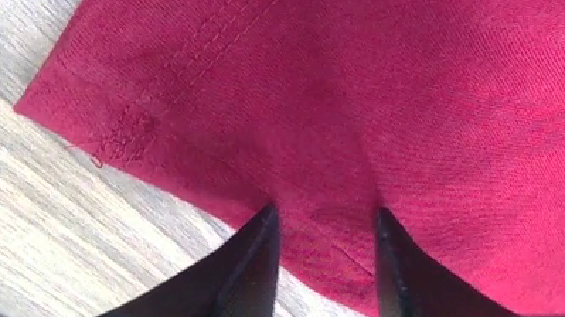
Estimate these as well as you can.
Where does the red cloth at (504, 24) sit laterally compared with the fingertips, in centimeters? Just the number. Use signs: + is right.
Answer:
4.0
